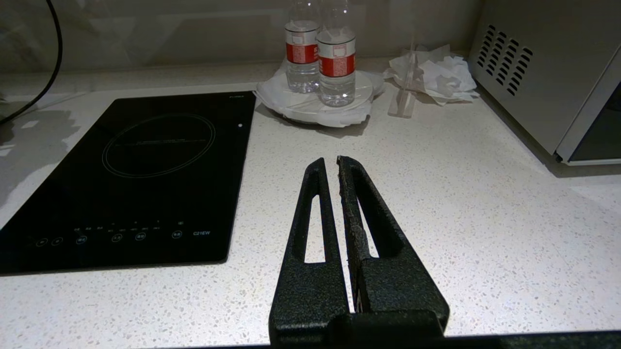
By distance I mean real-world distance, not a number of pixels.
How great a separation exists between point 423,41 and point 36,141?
77.7 centimetres

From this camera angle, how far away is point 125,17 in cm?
61.5

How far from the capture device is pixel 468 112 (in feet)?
1.889

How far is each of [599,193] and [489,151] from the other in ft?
0.474

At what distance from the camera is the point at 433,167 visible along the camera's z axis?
467mm

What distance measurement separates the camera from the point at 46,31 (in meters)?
0.626

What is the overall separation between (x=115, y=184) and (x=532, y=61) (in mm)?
651

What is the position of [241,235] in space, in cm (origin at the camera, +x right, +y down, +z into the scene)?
(-8.7, 7.3, 38.3)

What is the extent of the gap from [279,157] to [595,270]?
41.3cm

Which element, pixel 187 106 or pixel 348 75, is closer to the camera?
pixel 348 75

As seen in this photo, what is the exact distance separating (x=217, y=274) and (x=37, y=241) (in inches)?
9.50

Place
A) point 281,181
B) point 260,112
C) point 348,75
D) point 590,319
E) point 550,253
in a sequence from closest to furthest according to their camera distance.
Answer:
1. point 590,319
2. point 550,253
3. point 281,181
4. point 348,75
5. point 260,112

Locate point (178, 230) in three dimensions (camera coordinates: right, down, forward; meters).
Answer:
(-0.167, 0.067, 0.386)

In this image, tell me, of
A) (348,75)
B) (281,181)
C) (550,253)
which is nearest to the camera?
(550,253)

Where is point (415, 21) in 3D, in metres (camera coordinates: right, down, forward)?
(0.212, -0.322, 0.644)

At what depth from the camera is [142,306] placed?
319 millimetres

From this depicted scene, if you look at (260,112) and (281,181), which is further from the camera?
(260,112)

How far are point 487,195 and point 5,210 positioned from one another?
2.177ft

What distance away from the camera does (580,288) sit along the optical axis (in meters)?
0.320

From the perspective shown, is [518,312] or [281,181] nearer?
[518,312]

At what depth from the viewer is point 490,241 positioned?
365 mm

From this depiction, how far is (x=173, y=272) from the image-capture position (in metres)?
0.348

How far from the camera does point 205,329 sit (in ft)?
0.986
